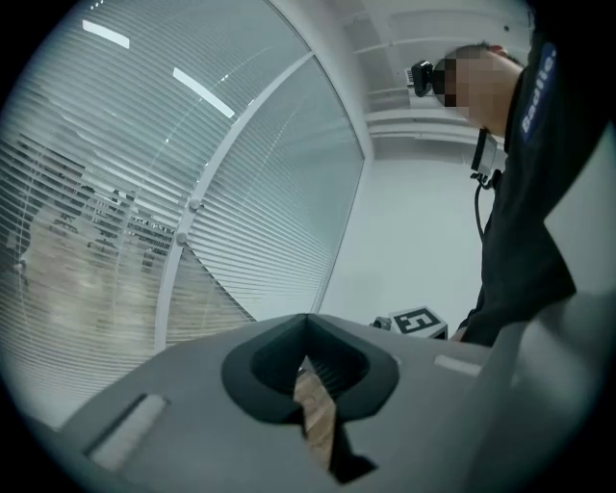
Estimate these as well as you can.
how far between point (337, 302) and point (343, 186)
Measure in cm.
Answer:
73.8
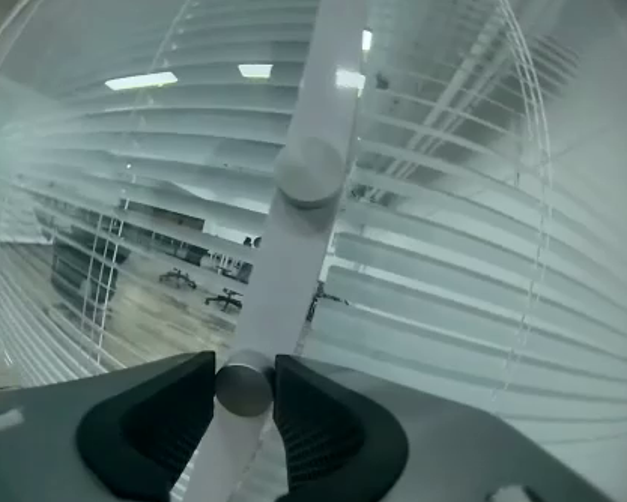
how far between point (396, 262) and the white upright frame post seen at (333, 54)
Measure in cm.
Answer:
13.1
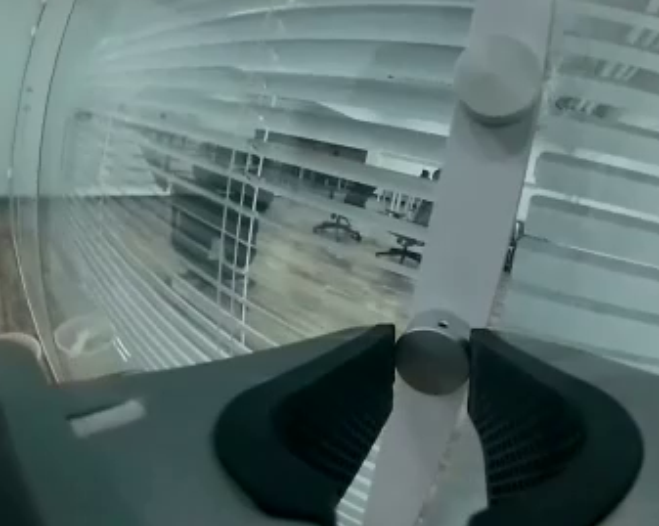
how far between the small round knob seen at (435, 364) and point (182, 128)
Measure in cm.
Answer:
28.9
